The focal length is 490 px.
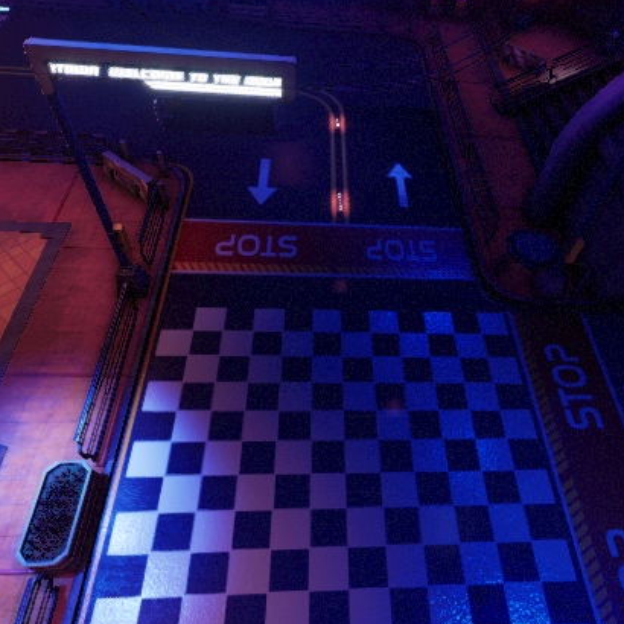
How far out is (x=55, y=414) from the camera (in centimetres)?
1342

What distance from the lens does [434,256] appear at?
1754 centimetres

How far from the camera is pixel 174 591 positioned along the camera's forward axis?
10.9 metres

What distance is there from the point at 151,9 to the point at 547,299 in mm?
26848

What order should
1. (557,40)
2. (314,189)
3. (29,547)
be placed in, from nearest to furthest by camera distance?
1. (29,547)
2. (314,189)
3. (557,40)

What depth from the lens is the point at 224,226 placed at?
18399 millimetres

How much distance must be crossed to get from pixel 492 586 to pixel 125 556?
850 centimetres

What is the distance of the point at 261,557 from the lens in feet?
36.9

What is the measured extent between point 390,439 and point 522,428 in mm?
3872

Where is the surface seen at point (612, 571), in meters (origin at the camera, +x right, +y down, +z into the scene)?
(7.32, 6.32, 10.80)

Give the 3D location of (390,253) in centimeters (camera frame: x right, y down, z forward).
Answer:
(292, -209, 1761)

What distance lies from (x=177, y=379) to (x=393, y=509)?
7006 millimetres

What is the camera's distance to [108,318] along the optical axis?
1543 centimetres

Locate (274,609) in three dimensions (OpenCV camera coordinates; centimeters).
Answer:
(-79, 658, 1056)

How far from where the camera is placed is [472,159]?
21.1m

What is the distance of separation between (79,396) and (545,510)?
12.7 m

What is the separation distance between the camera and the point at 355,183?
793 inches

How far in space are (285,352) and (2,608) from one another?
8653 millimetres

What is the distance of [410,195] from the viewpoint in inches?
777

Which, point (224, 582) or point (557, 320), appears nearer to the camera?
point (224, 582)

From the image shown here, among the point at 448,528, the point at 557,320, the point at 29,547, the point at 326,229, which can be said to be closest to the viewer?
the point at 29,547

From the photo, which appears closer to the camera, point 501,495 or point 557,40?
point 501,495

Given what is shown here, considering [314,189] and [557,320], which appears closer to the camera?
[557,320]
